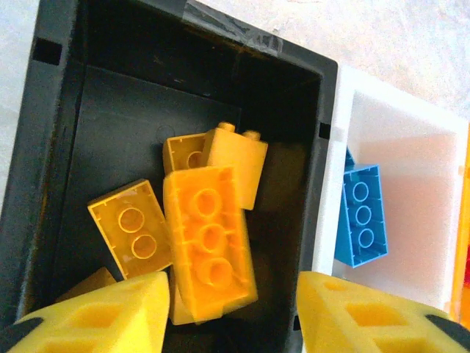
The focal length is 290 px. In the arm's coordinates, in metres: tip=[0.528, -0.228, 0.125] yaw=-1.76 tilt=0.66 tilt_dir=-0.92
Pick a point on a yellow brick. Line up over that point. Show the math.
Yellow brick: pixel (228, 147)
Spot straight below the gripper: (188, 257)
Offset right in the picture ≈ 0.025 m
Offset up in the picture ≈ 0.053 m
Picture right, in the arm's axes = (cos(yaw), sin(yaw)) = (cos(-1.76), sin(-1.76)) = (-0.188, -0.982)
Picture up, in the arm's axes = (-sin(yaw), cos(yaw)) = (0.982, -0.188)
Move = offset right · picture right + offset up · picture up = 0.025 · (-0.188, -0.982) + 0.053 · (0.982, -0.188) = (0.047, -0.035) m
Target = tip + move = (0.528, -0.228) + (0.047, -0.035) = (0.575, -0.263) m
Distance to move = √(0.047² + (-0.035)²) = 0.059 m
Lined up to begin with (within 0.02 m)? 0.059 ≥ 0.02, so no
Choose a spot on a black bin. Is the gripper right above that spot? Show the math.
Black bin: pixel (128, 75)
Spot straight below the gripper: (188, 257)
Offset right in the picture ≈ -0.020 m
Offset up in the picture ≈ 0.096 m
Picture right, in the arm's axes = (cos(yaw), sin(yaw)) = (cos(-1.76), sin(-1.76)) = (-0.188, -0.982)
Picture up, in the arm's axes = (-sin(yaw), cos(yaw)) = (0.982, -0.188)
Move = offset right · picture right + offset up · picture up = -0.020 · (-0.188, -0.982) + 0.096 · (0.982, -0.188) = (0.098, 0.002) m
Target = tip + move = (0.528, -0.228) + (0.098, 0.002) = (0.626, -0.226) m
Distance to move = √(0.098² + 0.002²) = 0.098 m
Lined up (within 0.02 m)? 0.098 ≥ 0.02, so no
